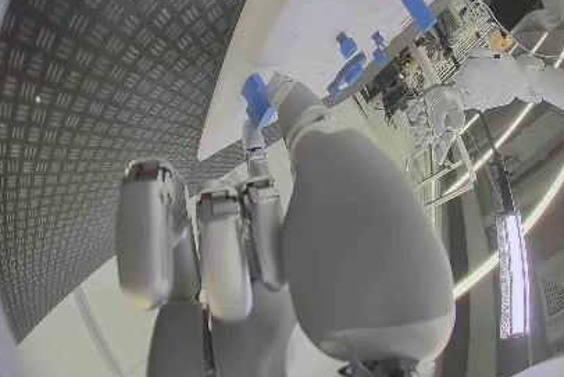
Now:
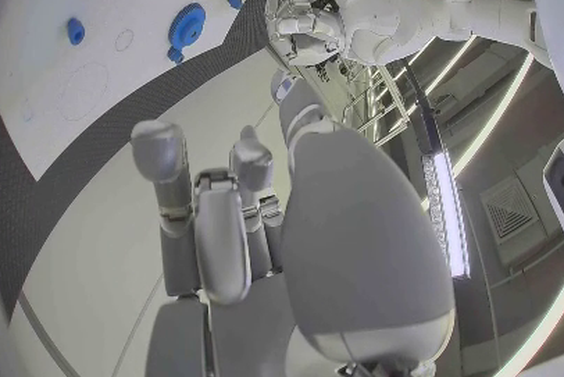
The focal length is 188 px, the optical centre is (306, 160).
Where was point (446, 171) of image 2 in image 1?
[517, 235]
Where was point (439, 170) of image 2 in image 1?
[510, 233]
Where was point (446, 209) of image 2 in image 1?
[514, 270]
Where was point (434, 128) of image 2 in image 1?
[507, 190]
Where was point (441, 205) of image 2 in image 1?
[509, 266]
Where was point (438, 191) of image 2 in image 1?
[508, 252]
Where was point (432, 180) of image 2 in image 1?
[503, 241]
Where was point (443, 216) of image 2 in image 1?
[511, 277]
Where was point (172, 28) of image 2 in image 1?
[343, 71]
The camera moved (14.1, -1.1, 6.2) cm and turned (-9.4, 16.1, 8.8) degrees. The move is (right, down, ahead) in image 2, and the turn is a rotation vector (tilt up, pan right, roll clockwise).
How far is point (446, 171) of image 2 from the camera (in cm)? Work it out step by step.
In image 1: (517, 235)
Lens distortion: too large to triangulate
Depth by eye ≈ 56.1 cm
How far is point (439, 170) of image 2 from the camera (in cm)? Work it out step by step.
In image 1: (510, 233)
Lens distortion: too large to triangulate
Depth by eye ≈ 58.1 cm
